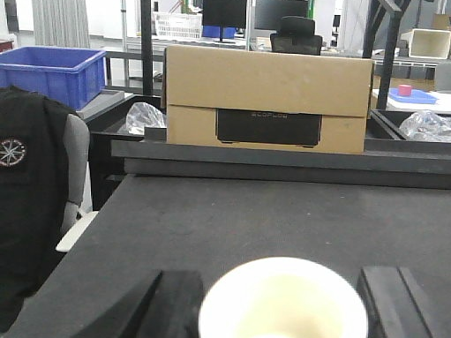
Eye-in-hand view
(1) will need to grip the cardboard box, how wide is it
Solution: 21.1 centimetres
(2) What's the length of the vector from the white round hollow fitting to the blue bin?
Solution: 149.1 centimetres
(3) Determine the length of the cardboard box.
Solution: 45.4 centimetres
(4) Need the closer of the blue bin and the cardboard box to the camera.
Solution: the cardboard box
